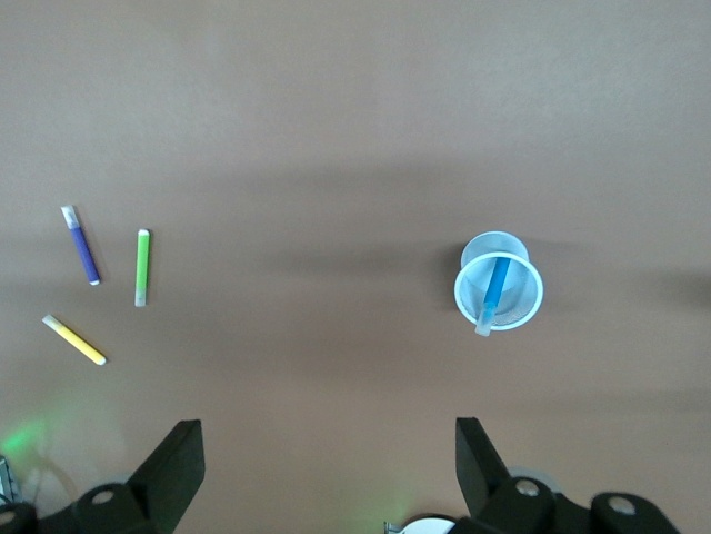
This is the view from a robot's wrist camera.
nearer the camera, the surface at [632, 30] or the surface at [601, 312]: The surface at [632, 30]
